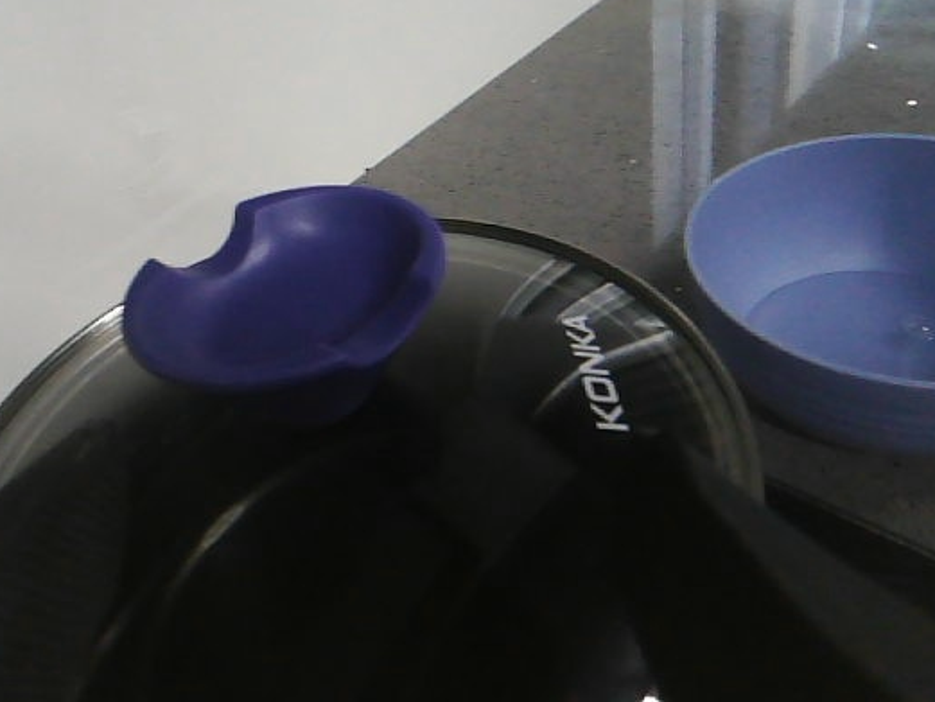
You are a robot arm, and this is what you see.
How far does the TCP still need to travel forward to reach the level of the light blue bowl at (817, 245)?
Looks like 262mm.
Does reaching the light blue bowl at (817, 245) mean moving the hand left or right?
Right!
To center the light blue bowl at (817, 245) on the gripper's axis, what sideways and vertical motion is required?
The gripper should go 195mm right and 68mm down.
